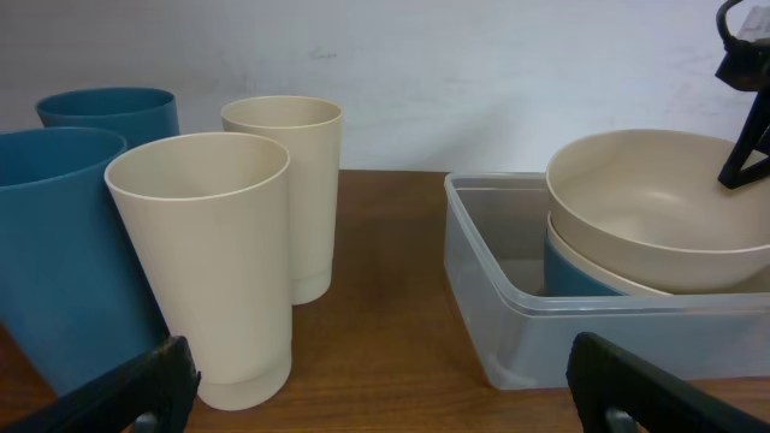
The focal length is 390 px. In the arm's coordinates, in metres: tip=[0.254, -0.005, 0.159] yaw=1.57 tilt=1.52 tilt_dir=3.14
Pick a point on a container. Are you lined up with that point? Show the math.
Container: at (699, 334)
Spot straight below the gripper: below the image
Error right in the image ≈ 0.219 m
Error up in the image ≈ 0.121 m
Image right, in the arm's axes = (cos(yaw), sin(yaw)) = (cos(1.57), sin(1.57)) = (0.001, 1.000)
Image up, in the arm's axes = (-sin(yaw), cos(yaw)) = (-1.000, 0.001)
Move = error right × image right + error up × image up = 0.219 × (0.001, 1.000) + 0.121 × (-1.000, 0.001) = (-0.121, 0.219) m
Target = tip + move = (0.254, -0.005) + (-0.121, 0.219) = (0.133, 0.214) m
Distance to move = √((-0.121)² + 0.219²) = 0.250 m
Lined up (within 0.02 m)? 0.250 ≥ 0.02, so no
